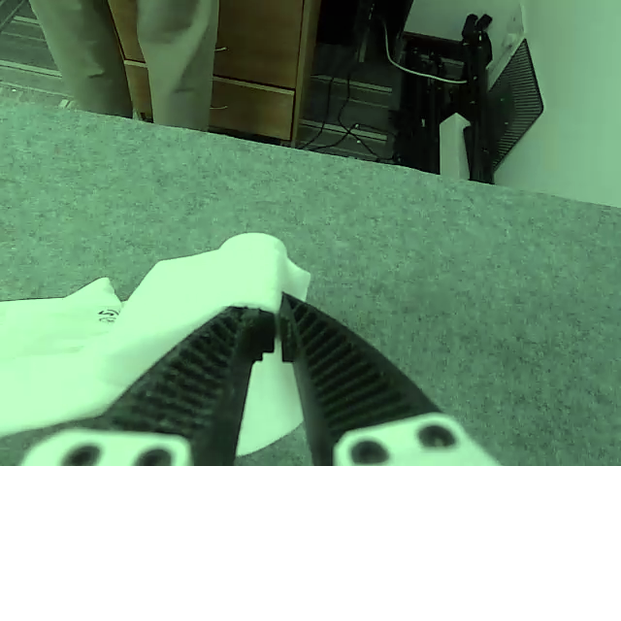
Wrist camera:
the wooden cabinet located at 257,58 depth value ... 966 millimetres
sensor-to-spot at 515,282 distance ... 397 millimetres
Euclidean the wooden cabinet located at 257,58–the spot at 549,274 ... 772 millimetres
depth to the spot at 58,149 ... 462 millimetres
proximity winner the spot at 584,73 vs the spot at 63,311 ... the spot at 63,311
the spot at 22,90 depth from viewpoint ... 1231 millimetres
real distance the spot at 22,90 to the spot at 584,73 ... 1338 millimetres
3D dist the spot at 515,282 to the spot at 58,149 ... 469 millimetres
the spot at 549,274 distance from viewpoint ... 400 millimetres
